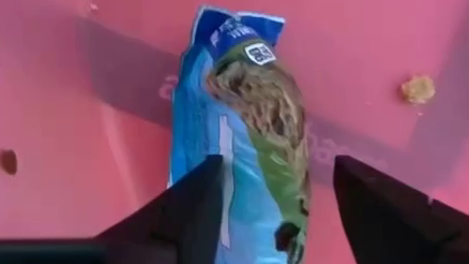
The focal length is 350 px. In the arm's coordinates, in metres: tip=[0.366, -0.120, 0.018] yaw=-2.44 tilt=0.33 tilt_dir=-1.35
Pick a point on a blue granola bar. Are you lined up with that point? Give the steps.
Blue granola bar: pixel (243, 144)
Spot straight below the gripper: (280, 168)
Error right in the image: about -0.013 m
Error up in the image: about 0.010 m
Image right, in the arm's axes = (cos(yaw), sin(yaw)) = (cos(-2.44), sin(-2.44)) = (-0.764, -0.645)
Image up, in the arm's axes = (-sin(yaw), cos(yaw)) = (0.645, -0.764)
Move = error right * image right + error up * image up = -0.013 * (-0.764, -0.645) + 0.010 * (0.645, -0.764) = (0.016, 0.001) m
New position = tip + move = (0.366, -0.120) + (0.016, 0.001) = (0.382, -0.119) m
Length of the move = sqrt(0.016^2 + 0.001^2) = 0.016 m
Lined up (within 0.02 m)? 0.016 < 0.02, so yes
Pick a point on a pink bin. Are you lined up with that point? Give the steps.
Pink bin: pixel (32, 43)
Spot straight below the gripper: (280, 168)
Error right in the image: about -0.079 m
Error up in the image: about 0.041 m
Image right, in the arm's axes = (cos(yaw), sin(yaw)) = (cos(-2.44), sin(-2.44)) = (-0.764, -0.645)
Image up, in the arm's axes = (-sin(yaw), cos(yaw)) = (0.645, -0.764)
Move = error right * image right + error up * image up = -0.079 * (-0.764, -0.645) + 0.041 * (0.645, -0.764) = (0.087, 0.020) m
New position = tip + move = (0.366, -0.120) + (0.087, 0.020) = (0.453, -0.100) m
Length of the move = sqrt(0.087^2 + 0.020^2) = 0.089 m
Lined up (within 0.02 m)? 0.089 >= 0.02, so no
